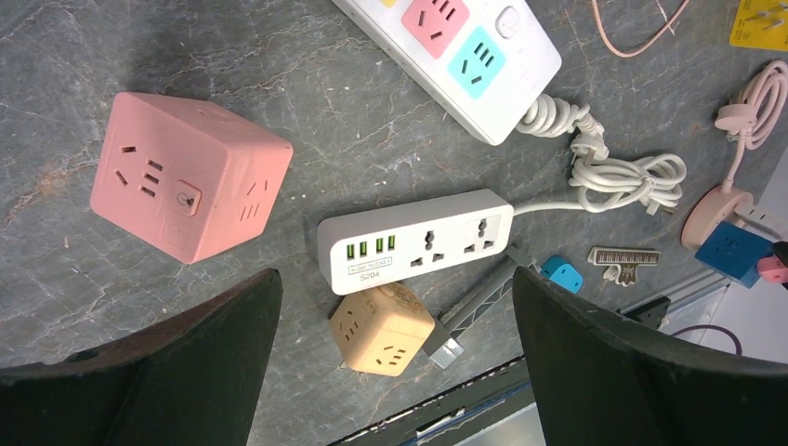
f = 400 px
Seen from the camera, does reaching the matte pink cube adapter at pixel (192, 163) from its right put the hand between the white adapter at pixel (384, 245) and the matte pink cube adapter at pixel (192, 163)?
Yes.
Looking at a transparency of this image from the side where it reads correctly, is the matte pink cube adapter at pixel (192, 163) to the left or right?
Left.
